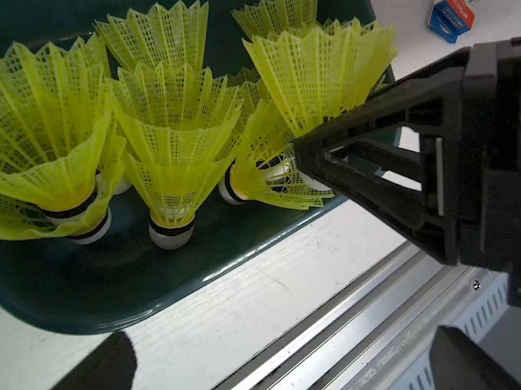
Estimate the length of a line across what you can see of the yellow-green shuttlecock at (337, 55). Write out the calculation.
Physical size: about 7.1 cm
Opposite edges: (268, 90), (393, 28)
Size in the image = sqrt((393 - 268)^2 + (90 - 28)^2) = 140 px
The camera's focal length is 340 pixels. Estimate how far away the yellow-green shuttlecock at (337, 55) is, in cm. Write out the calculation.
Distance = focal length * physical size / size in the image = 340 * 7.1 / 140 = 17.2 cm
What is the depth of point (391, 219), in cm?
14.4
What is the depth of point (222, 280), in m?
0.236
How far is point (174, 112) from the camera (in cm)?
19.0
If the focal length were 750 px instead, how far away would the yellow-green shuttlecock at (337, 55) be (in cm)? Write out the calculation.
Distance = focal length * physical size / size in the image = 750 * 7.1 / 140 = 38.0 cm
